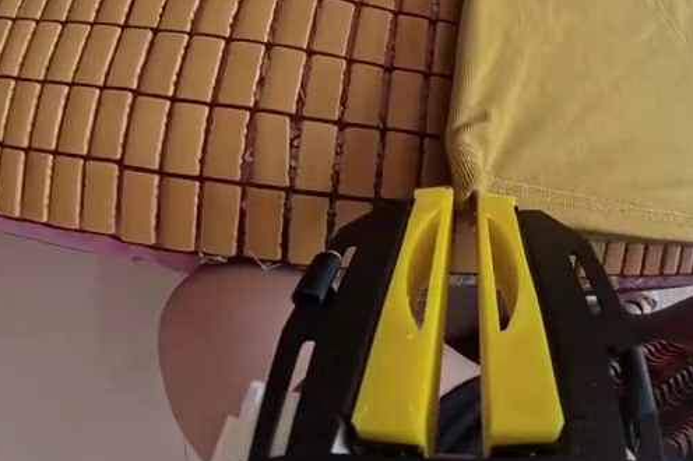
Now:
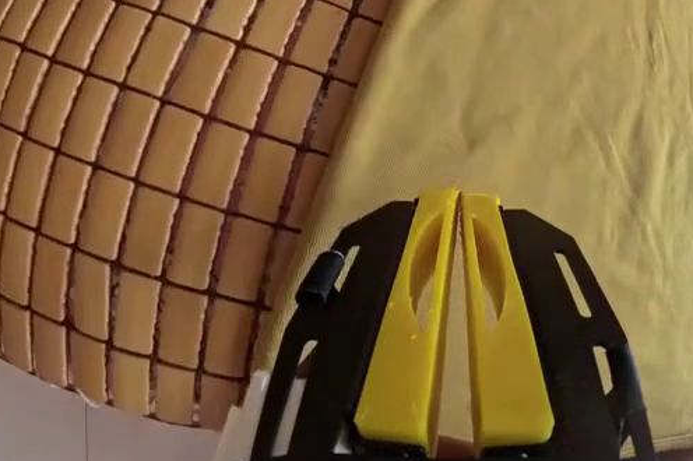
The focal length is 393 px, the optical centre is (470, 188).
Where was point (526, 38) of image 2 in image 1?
out of view
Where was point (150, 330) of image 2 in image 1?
[330, 168]
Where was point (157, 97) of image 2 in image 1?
out of view
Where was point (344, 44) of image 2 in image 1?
out of view
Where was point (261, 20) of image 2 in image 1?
out of view
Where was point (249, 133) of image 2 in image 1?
[393, 12]
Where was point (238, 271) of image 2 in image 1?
[402, 109]
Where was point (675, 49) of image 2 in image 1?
out of view
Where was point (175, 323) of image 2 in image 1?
[353, 158]
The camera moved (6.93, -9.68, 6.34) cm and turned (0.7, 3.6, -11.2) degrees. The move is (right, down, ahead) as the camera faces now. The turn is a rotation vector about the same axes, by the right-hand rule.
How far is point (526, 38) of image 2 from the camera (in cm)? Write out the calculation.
In image 1: out of view, so can't triangulate
Depth ≈ 26.0 cm
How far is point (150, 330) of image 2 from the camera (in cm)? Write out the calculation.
In image 1: (330, 168)
Lens distortion: too large to triangulate
Depth ≈ 15.1 cm
